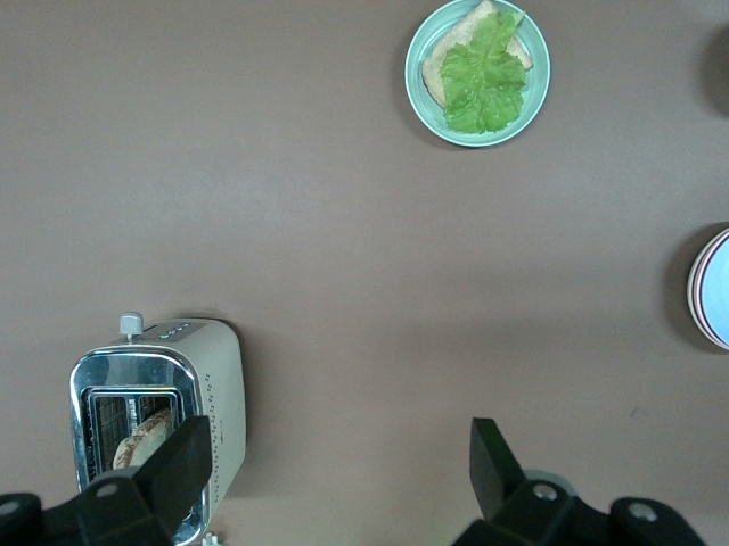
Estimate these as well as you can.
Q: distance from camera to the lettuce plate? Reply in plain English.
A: From where the picture was taken, the lettuce plate is about 0.589 meters away.
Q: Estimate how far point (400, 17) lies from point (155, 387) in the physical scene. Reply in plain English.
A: Point (155, 387) and point (400, 17) are 0.577 meters apart.
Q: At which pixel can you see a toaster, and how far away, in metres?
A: (219, 393), 0.569 meters
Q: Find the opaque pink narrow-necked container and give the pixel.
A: No opaque pink narrow-necked container in view, so I can't say.
